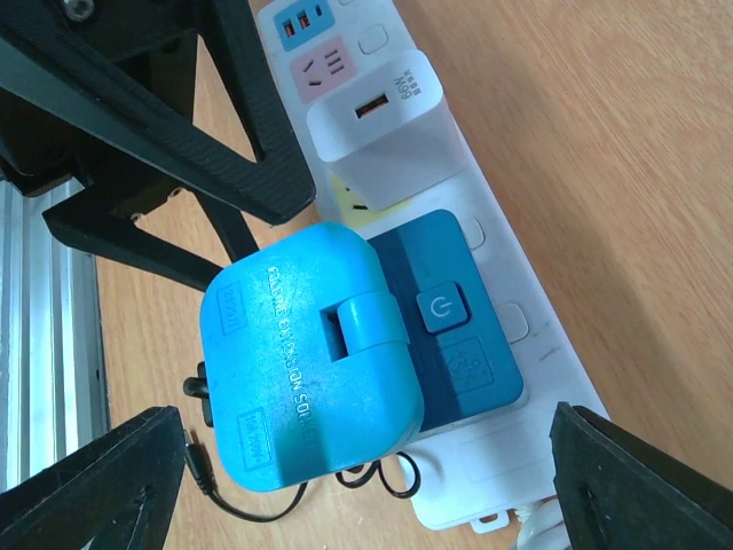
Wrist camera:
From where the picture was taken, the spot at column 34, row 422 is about 0.286 metres away.
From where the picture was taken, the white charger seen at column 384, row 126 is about 0.159 metres away.
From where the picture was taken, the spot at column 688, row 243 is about 0.187 metres away.
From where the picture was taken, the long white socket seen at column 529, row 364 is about 0.168 metres away.
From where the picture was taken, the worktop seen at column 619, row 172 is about 0.206 metres away.
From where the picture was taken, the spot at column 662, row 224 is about 0.193 metres away.
